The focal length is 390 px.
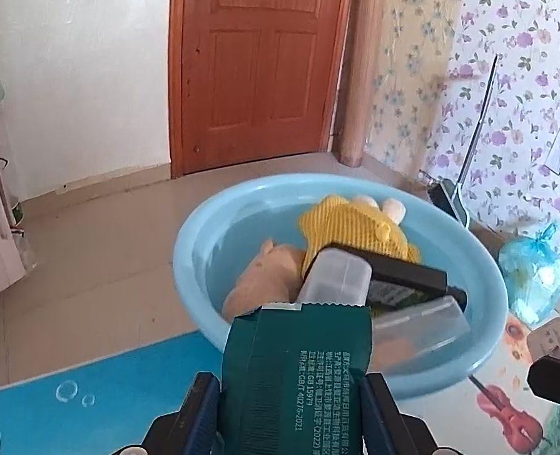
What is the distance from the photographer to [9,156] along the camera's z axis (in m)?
1.220

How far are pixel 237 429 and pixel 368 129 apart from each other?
1.983 m

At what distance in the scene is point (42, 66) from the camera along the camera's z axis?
113.5 centimetres

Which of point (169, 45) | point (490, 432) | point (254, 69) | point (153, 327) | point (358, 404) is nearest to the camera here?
point (358, 404)

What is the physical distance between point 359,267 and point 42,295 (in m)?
1.166

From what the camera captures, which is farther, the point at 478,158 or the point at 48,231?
the point at 478,158

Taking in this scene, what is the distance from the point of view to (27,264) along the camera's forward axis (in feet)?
3.537

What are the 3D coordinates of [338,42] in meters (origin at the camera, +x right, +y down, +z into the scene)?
(0.288, -0.956, 1.790)

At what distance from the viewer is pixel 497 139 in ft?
4.374

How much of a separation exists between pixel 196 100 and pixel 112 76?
1.294 ft

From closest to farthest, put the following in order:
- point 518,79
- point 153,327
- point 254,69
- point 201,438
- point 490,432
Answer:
1. point 201,438
2. point 490,432
3. point 153,327
4. point 518,79
5. point 254,69

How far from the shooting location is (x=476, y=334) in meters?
0.230

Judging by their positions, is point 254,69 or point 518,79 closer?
point 518,79

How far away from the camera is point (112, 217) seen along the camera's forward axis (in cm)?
141.7

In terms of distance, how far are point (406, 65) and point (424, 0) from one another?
1.106 feet

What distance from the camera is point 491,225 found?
56.95 inches

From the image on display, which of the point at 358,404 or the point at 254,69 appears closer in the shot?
the point at 358,404

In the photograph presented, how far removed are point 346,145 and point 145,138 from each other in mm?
1011

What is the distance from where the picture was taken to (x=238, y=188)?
1.120ft

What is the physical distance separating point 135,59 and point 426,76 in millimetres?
1224

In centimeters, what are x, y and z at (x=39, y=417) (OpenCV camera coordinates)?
(-18.9, 13.9, 22.7)

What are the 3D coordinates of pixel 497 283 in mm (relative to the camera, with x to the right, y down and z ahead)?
(174, 40, 270)

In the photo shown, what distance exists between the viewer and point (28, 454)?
199 mm
